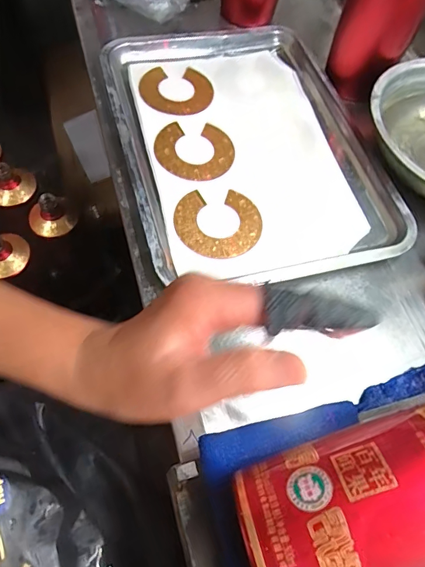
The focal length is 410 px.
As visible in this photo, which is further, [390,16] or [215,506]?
[390,16]

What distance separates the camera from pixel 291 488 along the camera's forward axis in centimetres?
21.3

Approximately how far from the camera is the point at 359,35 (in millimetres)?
456

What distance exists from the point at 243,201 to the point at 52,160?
129.9 cm

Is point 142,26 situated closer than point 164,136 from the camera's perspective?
No

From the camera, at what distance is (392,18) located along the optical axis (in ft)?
1.43

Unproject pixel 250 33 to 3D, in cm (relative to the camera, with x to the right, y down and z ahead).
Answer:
(4.8, -31.7, 53.1)

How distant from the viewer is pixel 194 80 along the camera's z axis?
495mm

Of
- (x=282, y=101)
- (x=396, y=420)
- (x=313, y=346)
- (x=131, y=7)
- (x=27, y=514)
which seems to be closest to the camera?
(x=396, y=420)

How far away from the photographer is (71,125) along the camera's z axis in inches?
44.99

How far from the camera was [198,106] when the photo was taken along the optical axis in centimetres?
47.4

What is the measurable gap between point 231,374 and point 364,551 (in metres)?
0.11

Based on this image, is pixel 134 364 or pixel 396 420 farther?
pixel 396 420

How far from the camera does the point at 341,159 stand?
18.18 inches

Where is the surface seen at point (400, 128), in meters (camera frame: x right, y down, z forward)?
(0.214, -0.176, 0.480)

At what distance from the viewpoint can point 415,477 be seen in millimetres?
202

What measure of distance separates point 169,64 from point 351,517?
1.629ft

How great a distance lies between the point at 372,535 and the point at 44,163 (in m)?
1.61

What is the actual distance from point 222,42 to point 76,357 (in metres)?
0.46

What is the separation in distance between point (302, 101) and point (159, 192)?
0.722ft

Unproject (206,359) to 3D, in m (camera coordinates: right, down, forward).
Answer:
(-0.003, 0.034, 0.185)

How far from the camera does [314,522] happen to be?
200 millimetres

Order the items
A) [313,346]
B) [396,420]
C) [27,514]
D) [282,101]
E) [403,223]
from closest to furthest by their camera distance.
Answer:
[396,420], [27,514], [313,346], [403,223], [282,101]
